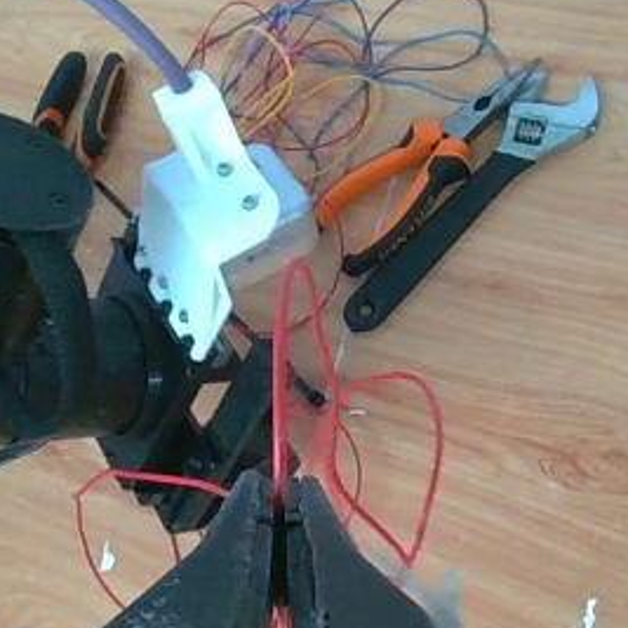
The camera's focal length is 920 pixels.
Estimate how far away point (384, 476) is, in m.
0.47
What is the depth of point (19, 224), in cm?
26.4
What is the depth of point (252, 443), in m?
0.39
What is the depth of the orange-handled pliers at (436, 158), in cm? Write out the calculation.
True span ≈ 4.1 cm
Edges: (410, 128), (456, 181)
Apparent span = sqrt((456 - 410)^2 + (181 - 128)^2) = 70 px
Depth = focal length * true span / apparent span = 920 * 4.1 / 70 = 53.9 cm
